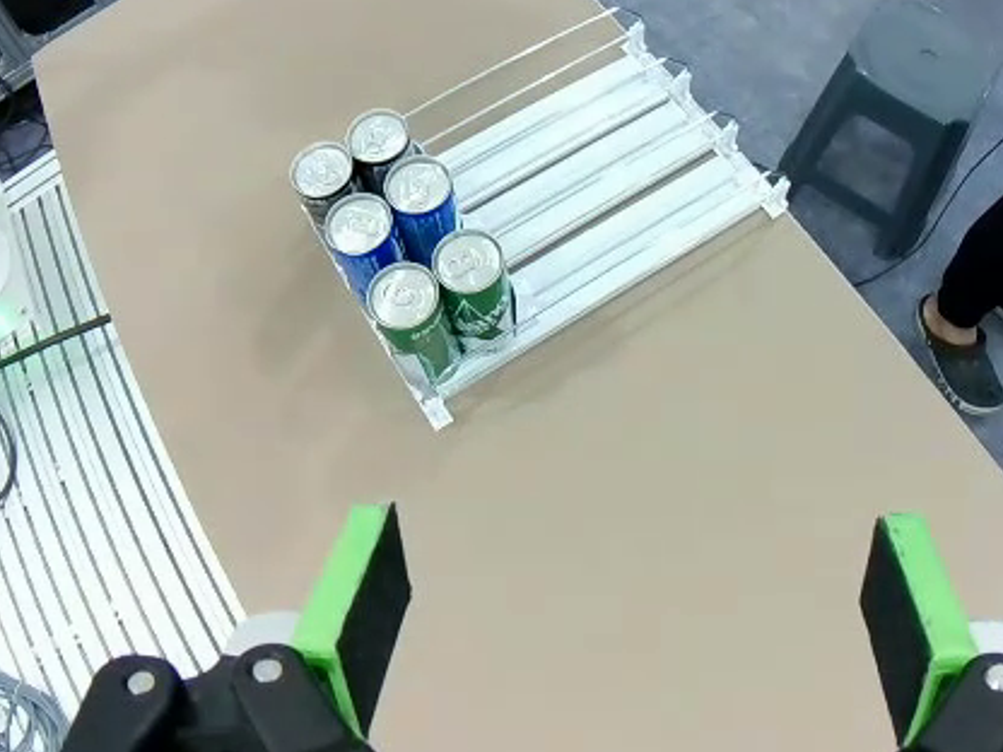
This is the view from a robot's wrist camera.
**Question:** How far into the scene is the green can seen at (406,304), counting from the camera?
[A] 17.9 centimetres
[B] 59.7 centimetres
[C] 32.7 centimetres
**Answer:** B

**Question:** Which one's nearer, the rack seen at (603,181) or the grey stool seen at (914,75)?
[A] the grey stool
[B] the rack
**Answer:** B

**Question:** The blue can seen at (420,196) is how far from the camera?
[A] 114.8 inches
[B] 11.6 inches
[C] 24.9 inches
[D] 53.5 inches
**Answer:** C

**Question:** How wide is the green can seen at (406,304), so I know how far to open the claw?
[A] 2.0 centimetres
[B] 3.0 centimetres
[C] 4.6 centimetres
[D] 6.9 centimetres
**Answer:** C

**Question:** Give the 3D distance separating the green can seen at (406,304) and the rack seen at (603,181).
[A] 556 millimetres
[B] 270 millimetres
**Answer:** B

